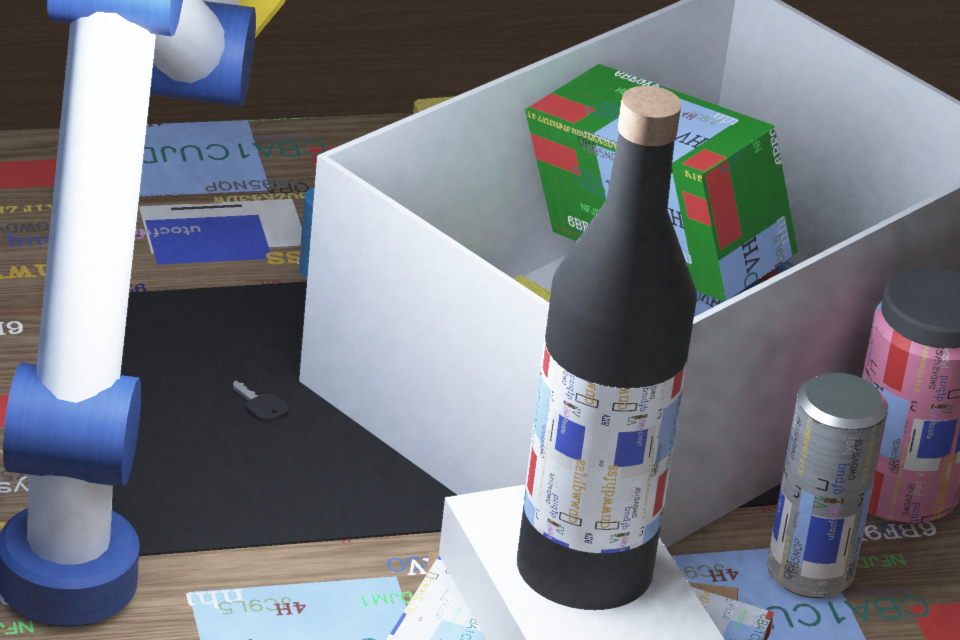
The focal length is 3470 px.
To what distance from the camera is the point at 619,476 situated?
1830 millimetres

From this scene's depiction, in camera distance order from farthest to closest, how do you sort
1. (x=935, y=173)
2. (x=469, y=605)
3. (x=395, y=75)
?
(x=395, y=75) > (x=935, y=173) > (x=469, y=605)

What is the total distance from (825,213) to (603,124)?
23.3 cm

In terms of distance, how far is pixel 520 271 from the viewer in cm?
230.9

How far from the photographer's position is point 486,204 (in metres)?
2.24

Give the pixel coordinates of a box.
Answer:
[707,183]

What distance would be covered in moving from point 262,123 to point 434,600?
59.8 centimetres

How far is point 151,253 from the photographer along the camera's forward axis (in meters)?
2.30

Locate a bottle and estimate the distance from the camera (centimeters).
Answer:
(611, 380), 179.3 centimeters

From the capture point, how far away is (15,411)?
1.92m

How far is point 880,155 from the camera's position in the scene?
2288 millimetres

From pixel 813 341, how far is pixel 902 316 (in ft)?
0.22

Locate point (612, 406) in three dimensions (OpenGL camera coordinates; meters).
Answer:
(0.069, -0.045, -1.803)

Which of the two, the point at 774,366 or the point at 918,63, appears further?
the point at 918,63

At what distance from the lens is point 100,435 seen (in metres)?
1.92

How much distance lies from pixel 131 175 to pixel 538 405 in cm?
26.2

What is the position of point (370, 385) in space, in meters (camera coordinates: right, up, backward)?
(-0.068, -0.040, -2.145)

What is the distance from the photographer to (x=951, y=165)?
2.25 metres

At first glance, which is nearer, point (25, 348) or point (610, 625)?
point (610, 625)
